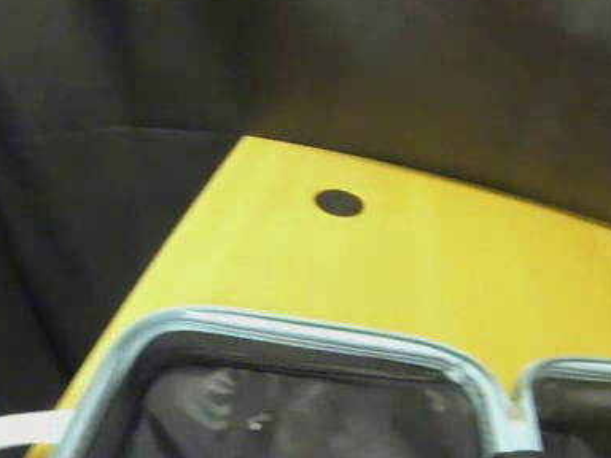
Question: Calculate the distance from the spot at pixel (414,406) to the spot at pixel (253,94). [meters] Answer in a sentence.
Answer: Taking depth into account, the spot at pixel (414,406) and the spot at pixel (253,94) are 0.467 m apart.

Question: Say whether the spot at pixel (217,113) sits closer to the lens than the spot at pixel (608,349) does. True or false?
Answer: False.

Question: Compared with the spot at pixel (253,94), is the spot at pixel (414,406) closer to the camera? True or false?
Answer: True.

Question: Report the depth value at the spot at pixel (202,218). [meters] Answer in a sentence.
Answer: From where the picture was taken, the spot at pixel (202,218) is about 0.489 m away.

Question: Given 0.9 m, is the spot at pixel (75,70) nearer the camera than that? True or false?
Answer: True.

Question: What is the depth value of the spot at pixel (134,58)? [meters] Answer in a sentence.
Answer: The depth of the spot at pixel (134,58) is 0.593 m.

